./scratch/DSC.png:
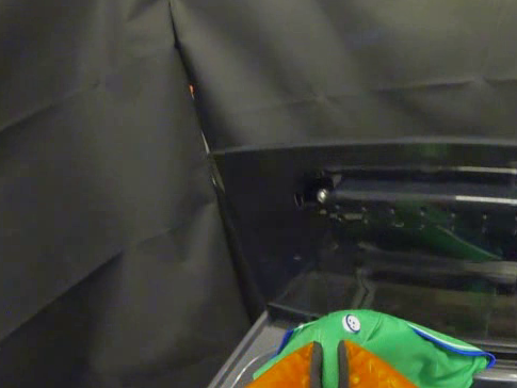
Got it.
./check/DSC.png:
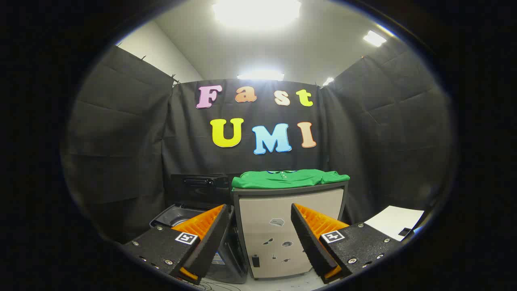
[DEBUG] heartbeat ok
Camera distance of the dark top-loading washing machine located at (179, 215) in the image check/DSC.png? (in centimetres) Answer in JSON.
{"estimate_cm": 52}
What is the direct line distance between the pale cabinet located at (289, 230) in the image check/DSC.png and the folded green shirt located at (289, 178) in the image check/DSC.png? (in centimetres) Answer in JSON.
{"estimate_cm": 23}
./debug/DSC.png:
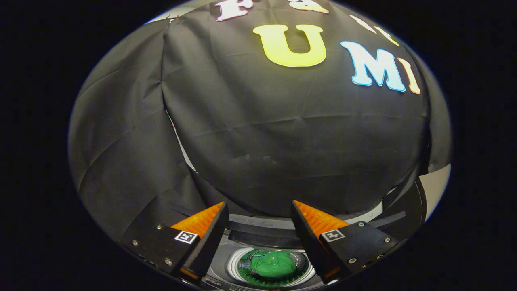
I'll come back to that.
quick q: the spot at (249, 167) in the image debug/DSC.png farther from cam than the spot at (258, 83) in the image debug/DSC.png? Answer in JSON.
{"estimate": true}
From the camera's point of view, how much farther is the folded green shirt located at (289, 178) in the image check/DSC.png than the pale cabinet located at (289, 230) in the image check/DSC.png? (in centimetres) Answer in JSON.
{"estimate_cm": 11}
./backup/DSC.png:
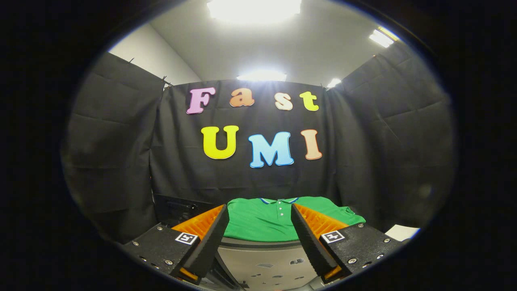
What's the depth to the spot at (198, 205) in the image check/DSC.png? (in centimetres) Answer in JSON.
{"estimate_cm": 59}
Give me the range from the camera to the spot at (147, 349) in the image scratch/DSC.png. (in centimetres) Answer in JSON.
{"estimate_cm": 70}
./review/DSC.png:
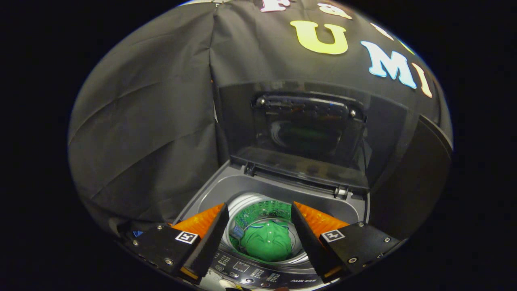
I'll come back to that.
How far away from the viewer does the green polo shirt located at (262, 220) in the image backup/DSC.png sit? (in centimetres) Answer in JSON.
{"estimate_cm": 34}
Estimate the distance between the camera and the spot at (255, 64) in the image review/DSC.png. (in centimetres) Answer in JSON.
{"estimate_cm": 55}
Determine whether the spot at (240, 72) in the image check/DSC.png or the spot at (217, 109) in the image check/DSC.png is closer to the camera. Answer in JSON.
{"estimate": "spot at (217, 109) in the image check/DSC.png"}
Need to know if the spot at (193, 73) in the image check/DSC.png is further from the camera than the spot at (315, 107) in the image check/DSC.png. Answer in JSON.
{"estimate": true}
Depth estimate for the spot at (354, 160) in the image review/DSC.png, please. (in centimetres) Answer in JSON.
{"estimate_cm": 20}
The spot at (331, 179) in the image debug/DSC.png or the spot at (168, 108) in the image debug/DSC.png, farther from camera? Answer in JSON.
{"estimate": "spot at (331, 179) in the image debug/DSC.png"}
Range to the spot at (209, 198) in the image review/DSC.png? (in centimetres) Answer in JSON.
{"estimate_cm": 26}
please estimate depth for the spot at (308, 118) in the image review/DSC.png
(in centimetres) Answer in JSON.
{"estimate_cm": 20}
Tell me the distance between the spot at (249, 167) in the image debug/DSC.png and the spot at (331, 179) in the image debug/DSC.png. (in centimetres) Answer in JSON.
{"estimate_cm": 49}
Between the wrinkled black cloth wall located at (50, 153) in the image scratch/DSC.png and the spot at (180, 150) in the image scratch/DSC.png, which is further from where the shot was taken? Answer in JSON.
{"estimate": "spot at (180, 150) in the image scratch/DSC.png"}
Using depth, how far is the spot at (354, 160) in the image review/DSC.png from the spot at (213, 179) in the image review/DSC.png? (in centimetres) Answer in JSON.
{"estimate_cm": 30}
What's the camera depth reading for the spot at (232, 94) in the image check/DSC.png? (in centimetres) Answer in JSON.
{"estimate_cm": 128}
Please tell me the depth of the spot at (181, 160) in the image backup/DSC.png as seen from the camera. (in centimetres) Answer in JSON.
{"estimate_cm": 95}
